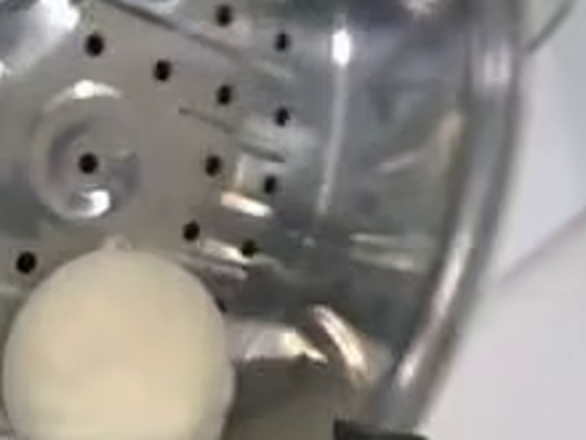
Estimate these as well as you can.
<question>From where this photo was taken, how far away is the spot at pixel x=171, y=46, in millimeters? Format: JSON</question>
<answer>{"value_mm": 275}</answer>
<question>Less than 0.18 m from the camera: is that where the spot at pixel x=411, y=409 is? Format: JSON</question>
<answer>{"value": false}</answer>
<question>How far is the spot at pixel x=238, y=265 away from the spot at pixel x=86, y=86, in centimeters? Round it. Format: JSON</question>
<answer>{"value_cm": 8}</answer>
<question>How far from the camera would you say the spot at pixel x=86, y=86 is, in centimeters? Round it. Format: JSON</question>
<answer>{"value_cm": 26}</answer>
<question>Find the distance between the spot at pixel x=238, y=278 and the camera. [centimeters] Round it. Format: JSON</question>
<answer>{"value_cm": 31}</answer>
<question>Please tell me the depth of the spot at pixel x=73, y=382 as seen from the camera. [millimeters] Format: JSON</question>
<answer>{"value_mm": 258}</answer>
